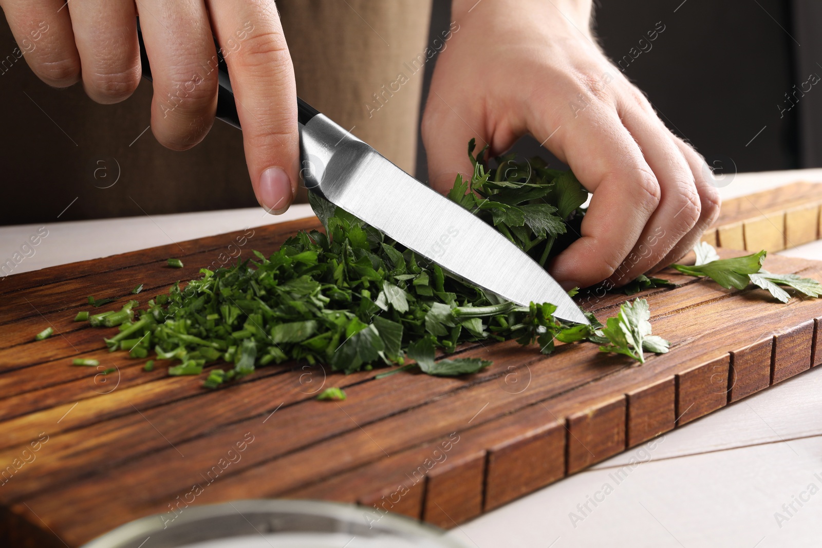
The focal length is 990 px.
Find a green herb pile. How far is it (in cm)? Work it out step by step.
Location: (372, 294)
Opposite edges: (92, 323), (643, 302)
Size in the image = sqrt((643 - 92)^2 + (323 - 302)^2) = 551 px
Actual size ≈ 16.0 cm
Depth = focal length * actual size / size in the image = 990 * 16.0 / 551 = 28.7 cm
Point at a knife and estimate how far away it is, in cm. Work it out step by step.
Location: (407, 207)
Opposite edges: (137, 33), (587, 322)
Size in the image = sqrt((587 - 137)^2 + (322 - 33)^2) = 535 px
Actual size ≈ 16.3 cm
Depth = focal length * actual size / size in the image = 990 * 16.3 / 535 = 30.2 cm
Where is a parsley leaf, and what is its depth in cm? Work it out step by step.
Location: (727, 269)
Opposite edges: (673, 267), (761, 267)
Size in the image = 761 - 673 = 88 px
Actual size ≈ 3.0 cm
Depth = focal length * actual size / size in the image = 990 * 3.0 / 88 = 33.8 cm
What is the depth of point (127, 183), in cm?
46.1
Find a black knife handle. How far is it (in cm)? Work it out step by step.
Location: (224, 90)
Opposite edges: (141, 53), (306, 123)
Size in the image = sqrt((306 - 141)^2 + (123 - 53)^2) = 179 px
Actual size ≈ 5.6 cm
Depth = focal length * actual size / size in the image = 990 * 5.6 / 179 = 31.0 cm
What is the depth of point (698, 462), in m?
0.248
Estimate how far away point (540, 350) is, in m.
0.285
